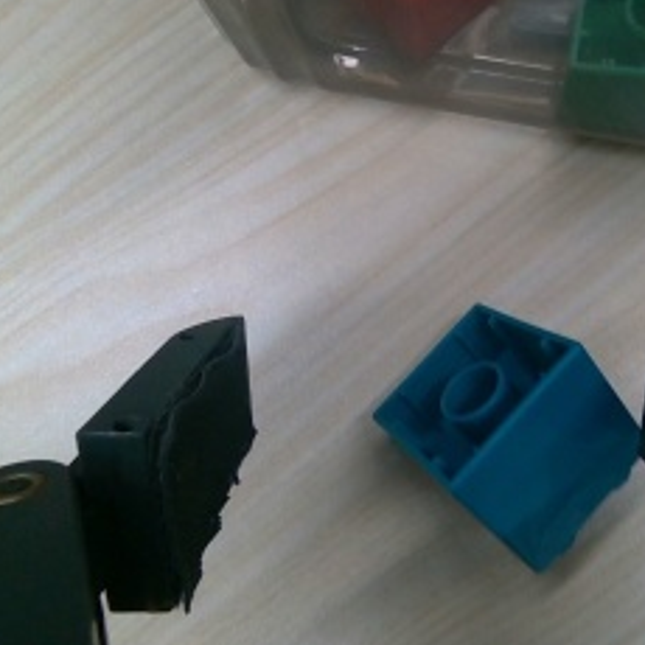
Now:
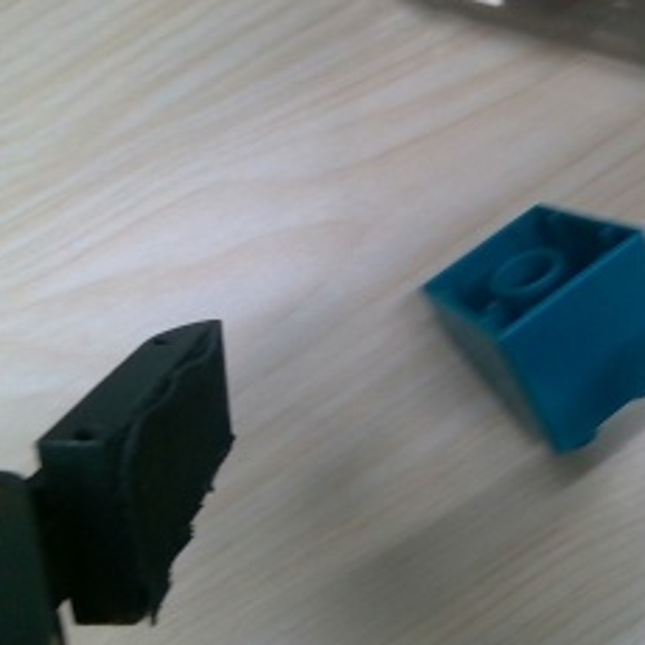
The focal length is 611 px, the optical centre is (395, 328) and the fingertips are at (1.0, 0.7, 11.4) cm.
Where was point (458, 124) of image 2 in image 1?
[323, 196]
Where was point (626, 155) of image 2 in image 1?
[491, 210]
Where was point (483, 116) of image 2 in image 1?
[348, 184]
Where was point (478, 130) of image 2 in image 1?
[343, 199]
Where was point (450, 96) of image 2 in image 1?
[314, 168]
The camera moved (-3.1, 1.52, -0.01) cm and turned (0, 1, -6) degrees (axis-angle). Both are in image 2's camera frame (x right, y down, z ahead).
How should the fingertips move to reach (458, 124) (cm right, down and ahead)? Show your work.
Same point in image 1: (323, 196)
Lens distortion: small
Corrected for the turn = (323, 196) rotated by (0, -1, 6) degrees = (326, 188)
Disparity in x = 326 - 458 = -132 px
Pixels from centre = 326 - 395 = -69 px
Depth = (focal length · move right - pixels from centre · move ahead) / disparity = (611 · (-3.1) - (-69) · (-0.01)) / (-132) = (-1894.1 - 0.69) / (-132) = -1894.79 / (-132) = 14.4 cm
Right of the camera = (x - centre x) · depth / focal length = (458 - 395) · 14.4 / 611 = 1.5 cm
Down from the camera = (y - centre y) · depth / focal length = (124 - 328) · 14.4 / 611 = -4.8 cm
Offset = (right, down, depth) - fingertips = (1.5, -4.8, 14.4) - (1.0, 0.7, 11.4) = (0.5, -5.5, 3.0) cm
Is that point where the fingertips would close? no
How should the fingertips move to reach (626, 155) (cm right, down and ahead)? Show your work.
Same point in image 1: (491, 210)
Lens distortion: small
Corrected for the turn = (491, 210) rotated by (0, -1, 6) degrees = (492, 220)
Disparity in x = 492 - 626 = -134 px
Pixels from centre = 492 - 395 = 97 px
Depth = (focal length · move right - pixels from centre · move ahead) / disparity = (611 · (-3.1) - 97 · (-0.01)) / (-134) = (-1894.1 - (-0.97)) / (-134) = -1893.13 / (-134) = 14.1 cm
Right of the camera = (x - centre x) · depth / focal length = (626 - 395) · 14.1 / 611 = 5.3 cm
Down from the camera = (y - centre y) · depth / focal length = (155 - 328) · 14.1 / 611 = -4.0 cm
Offset = (right, down, depth) - fingertips = (5.3, -4.0, 14.1) - (1.0, 0.7, 11.4) = (4.3, -4.7, 2.7) cm
Is that point where the fingertips would close? no
